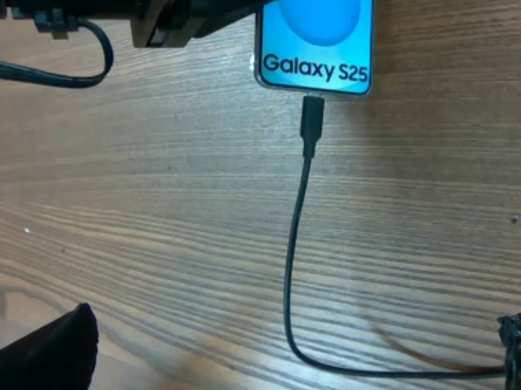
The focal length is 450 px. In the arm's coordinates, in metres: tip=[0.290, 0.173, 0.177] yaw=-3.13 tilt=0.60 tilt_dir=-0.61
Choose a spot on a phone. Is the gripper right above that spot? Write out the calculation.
Phone: pixel (314, 36)
Spot straight below the gripper: (460, 204)
Gap right in the picture: about -0.073 m
Gap up in the picture: about 0.095 m
Picture right, in the arm's axes = (cos(yaw), sin(yaw)) = (cos(-3.13), sin(-3.13)) = (-1.000, -0.012)
Picture up, in the arm's axes = (-sin(yaw), cos(yaw)) = (0.012, -1.000)
Move = gap right * picture right + gap up * picture up = -0.073 * (-1.000, -0.012) + 0.095 * (0.012, -1.000) = (0.074, -0.094) m
New position = tip + move = (0.290, 0.173) + (0.074, -0.094) = (0.364, 0.079) m
Length of the move = sqrt(0.074^2 + (-0.094)^2) = 0.120 m
Lined up (within 0.02 m)? 0.120 >= 0.02, so no
